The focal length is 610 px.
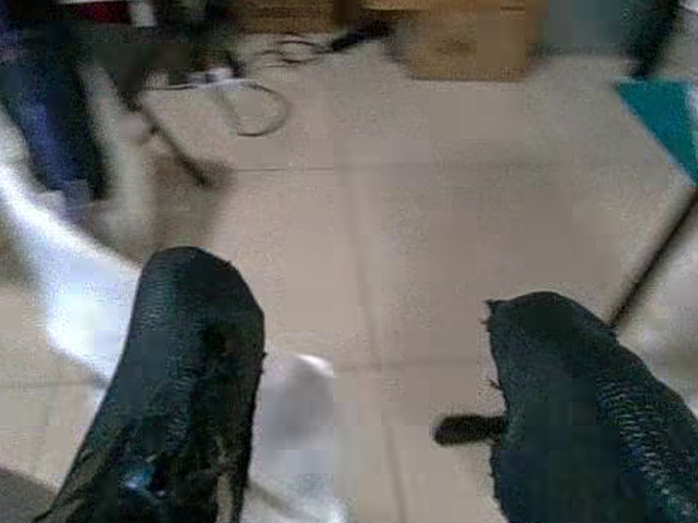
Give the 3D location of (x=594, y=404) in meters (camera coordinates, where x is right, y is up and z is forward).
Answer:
(0.028, -0.016, 0.069)

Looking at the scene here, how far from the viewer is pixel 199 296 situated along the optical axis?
8.1 cm

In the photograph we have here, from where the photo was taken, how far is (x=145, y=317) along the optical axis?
0.076 m

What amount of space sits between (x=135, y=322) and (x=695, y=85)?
0.522 m

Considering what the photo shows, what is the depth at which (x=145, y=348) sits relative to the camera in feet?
0.228

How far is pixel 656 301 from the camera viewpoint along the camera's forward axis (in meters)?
0.491

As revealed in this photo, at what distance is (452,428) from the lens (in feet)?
3.049

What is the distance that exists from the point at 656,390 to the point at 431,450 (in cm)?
91.9

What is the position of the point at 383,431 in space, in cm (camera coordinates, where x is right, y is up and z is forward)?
(5.5, -27.1, 95.8)

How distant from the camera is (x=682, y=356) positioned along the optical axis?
1.545 ft

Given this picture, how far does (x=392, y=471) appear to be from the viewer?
0.915 m

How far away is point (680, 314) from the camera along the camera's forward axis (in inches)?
18.23

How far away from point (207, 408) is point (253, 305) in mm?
36

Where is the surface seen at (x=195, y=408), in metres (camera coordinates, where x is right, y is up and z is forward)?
(-0.016, -0.016, 0.063)

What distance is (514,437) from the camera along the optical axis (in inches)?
3.30
